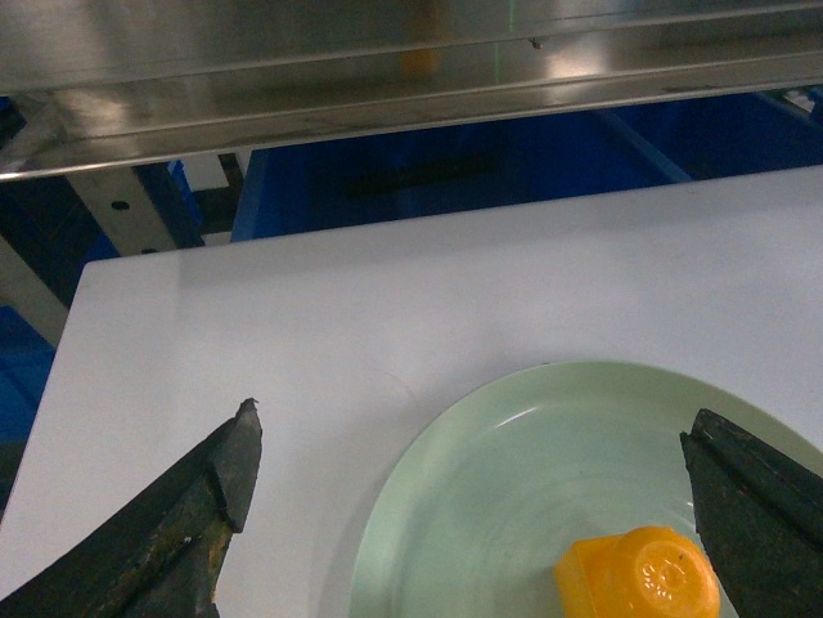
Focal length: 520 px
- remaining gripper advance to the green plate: 71 mm.
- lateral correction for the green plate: 44 mm right.
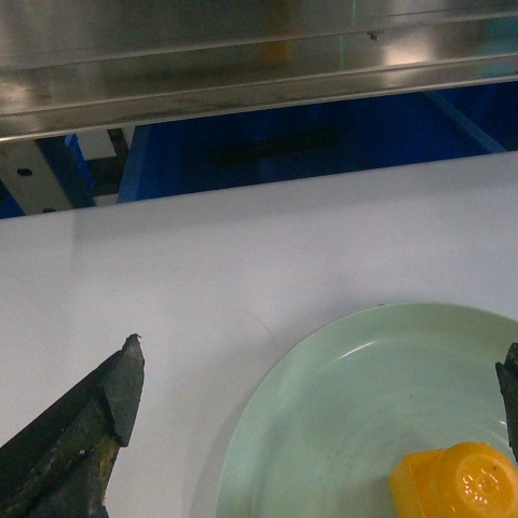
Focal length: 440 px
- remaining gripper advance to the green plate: 71 mm.
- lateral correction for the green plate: 43 mm right.
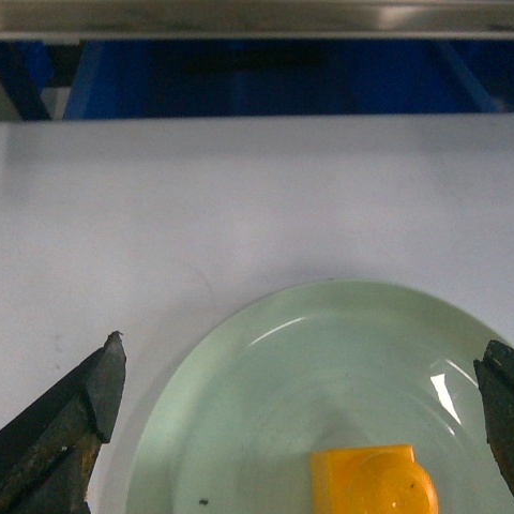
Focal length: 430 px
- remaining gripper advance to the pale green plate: 68 mm.
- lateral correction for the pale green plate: 22 mm right.
